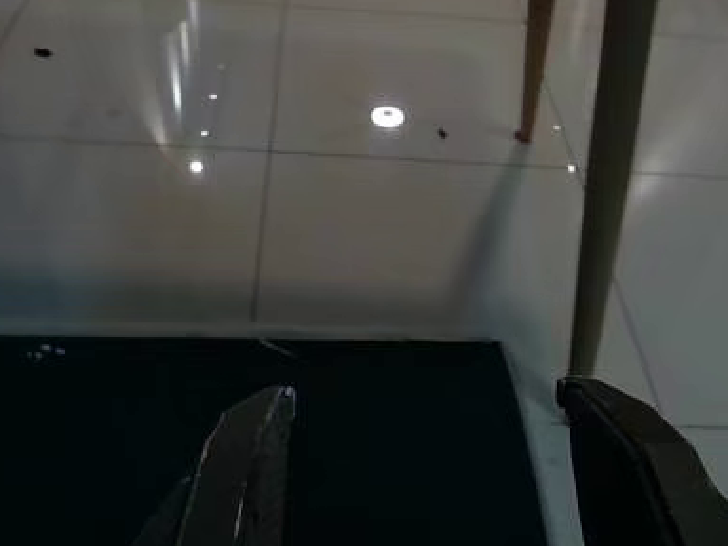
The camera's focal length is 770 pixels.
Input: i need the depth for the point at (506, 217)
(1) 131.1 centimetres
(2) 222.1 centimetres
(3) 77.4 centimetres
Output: (1)
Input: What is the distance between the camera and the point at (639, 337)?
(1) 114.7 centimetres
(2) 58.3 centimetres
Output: (1)
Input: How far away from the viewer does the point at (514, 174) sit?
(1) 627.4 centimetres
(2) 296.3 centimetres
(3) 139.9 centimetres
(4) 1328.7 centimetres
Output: (3)
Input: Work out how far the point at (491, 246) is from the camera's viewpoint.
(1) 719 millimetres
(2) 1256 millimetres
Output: (2)
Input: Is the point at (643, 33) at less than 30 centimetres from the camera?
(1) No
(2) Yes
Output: (1)
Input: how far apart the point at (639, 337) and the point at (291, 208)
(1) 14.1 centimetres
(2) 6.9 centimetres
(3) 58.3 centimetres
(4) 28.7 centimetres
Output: (3)
